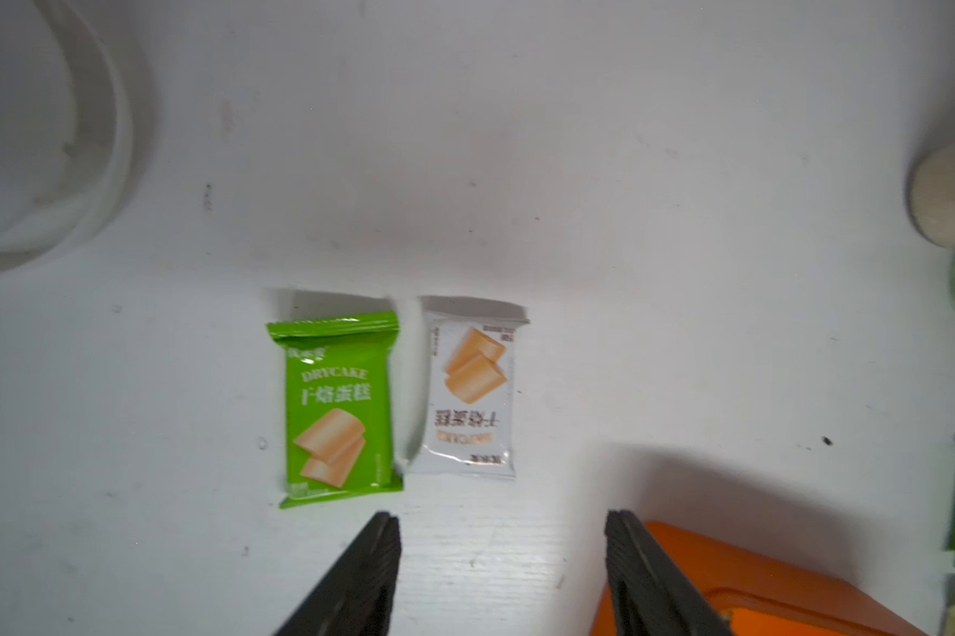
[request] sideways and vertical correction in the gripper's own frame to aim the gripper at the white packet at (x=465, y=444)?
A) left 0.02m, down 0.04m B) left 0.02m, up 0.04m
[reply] A)
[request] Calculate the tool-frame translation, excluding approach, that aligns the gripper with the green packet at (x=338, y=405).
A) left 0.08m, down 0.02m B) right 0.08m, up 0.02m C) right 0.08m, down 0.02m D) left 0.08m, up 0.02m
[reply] A)
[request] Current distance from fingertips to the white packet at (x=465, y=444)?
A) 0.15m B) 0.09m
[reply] B)
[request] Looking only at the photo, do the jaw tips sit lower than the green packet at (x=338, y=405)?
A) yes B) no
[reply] A)
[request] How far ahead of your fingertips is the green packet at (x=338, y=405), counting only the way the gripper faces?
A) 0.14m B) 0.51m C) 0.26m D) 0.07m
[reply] D)
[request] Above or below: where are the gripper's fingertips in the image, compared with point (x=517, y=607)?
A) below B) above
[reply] B)
